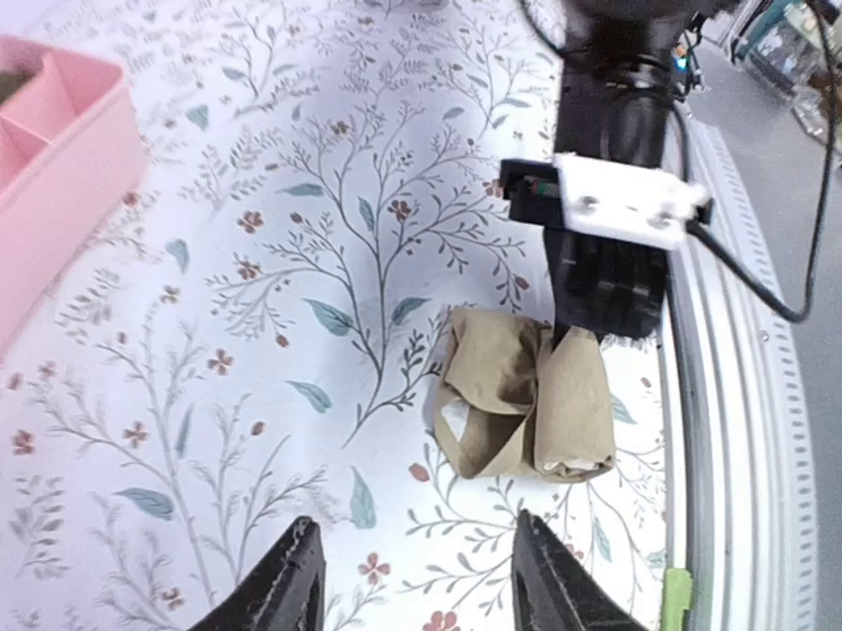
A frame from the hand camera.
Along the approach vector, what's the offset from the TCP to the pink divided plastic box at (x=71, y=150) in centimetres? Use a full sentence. The remaining forward travel before the fingers are even with the pink divided plastic box is 14.1 centimeters.
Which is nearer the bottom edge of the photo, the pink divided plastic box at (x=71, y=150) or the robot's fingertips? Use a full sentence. The robot's fingertips are nearer the bottom of the photo than the pink divided plastic box at (x=71, y=150).
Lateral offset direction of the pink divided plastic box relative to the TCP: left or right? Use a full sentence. Compared with the jaws, the pink divided plastic box is off to the left.
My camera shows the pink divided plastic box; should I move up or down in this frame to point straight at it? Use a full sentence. In the wrist camera frame, the gripper points at the pink divided plastic box by going up.
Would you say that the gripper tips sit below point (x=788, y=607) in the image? No.
